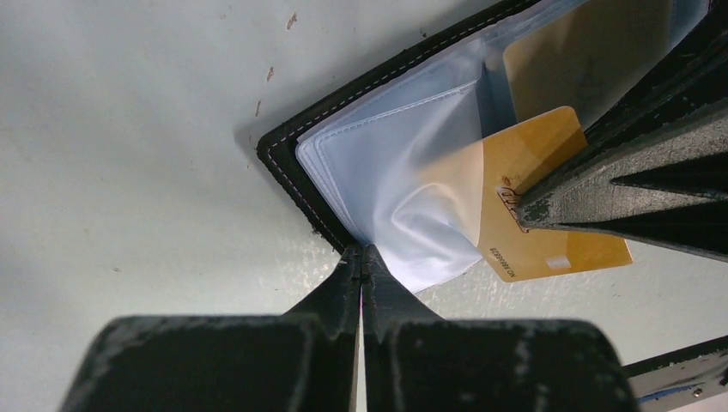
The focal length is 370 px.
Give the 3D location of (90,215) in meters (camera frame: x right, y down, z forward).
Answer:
(-0.088, 0.003, 0.117)

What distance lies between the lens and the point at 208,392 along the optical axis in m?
0.030

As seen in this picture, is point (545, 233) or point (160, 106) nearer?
point (160, 106)

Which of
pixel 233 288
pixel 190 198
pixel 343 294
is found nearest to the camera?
pixel 343 294

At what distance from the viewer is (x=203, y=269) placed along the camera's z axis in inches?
5.55

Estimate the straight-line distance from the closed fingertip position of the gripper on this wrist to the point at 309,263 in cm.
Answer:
2.3

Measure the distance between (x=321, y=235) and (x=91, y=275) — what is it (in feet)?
0.272

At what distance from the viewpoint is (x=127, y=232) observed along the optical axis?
124 millimetres

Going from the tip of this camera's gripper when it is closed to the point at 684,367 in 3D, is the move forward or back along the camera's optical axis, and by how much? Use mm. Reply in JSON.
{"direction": "forward", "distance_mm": 201}

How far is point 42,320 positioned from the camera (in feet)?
0.447

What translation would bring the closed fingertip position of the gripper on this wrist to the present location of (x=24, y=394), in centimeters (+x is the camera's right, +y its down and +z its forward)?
(-14.4, 6.1, 0.7)

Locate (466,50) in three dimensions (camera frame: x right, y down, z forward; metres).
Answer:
(0.031, -0.048, 0.114)

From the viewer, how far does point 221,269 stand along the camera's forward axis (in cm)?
14.3

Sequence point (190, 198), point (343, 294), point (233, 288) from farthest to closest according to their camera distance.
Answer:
1. point (233, 288)
2. point (190, 198)
3. point (343, 294)

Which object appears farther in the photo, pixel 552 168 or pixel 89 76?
pixel 552 168

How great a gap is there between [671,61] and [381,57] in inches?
3.13

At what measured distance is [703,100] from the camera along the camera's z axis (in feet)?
0.285

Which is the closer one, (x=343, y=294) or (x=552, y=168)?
(x=343, y=294)

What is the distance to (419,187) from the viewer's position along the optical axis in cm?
13.3

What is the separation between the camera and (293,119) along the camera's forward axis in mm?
115

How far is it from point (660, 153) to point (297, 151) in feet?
0.337

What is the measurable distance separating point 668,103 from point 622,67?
48 millimetres

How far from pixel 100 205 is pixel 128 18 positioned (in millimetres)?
59

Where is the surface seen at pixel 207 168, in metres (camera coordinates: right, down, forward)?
(-0.051, -0.012, 0.118)

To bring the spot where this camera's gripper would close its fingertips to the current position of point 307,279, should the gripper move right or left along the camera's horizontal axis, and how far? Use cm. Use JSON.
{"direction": "left", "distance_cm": 2.4}

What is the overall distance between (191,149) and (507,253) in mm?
127

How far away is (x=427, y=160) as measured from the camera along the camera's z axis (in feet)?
0.421
